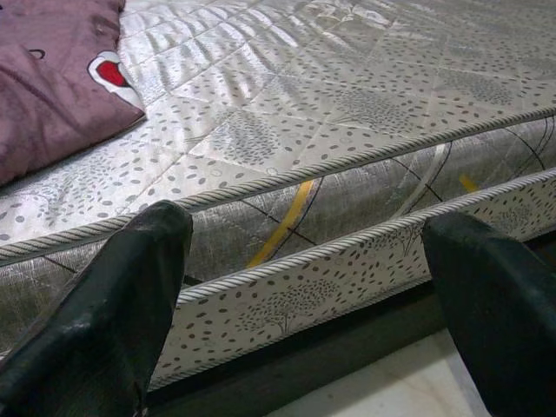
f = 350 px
Along the camera's viewing axis, the point at (311, 317) is 16 inches out.
Along the camera's viewing axis, the point at (374, 133) is 14 inches out.
Along the camera's viewing axis, the point at (536, 47) is 22 inches out.
Along the camera's viewing axis, the point at (109, 221) is 10 inches out.
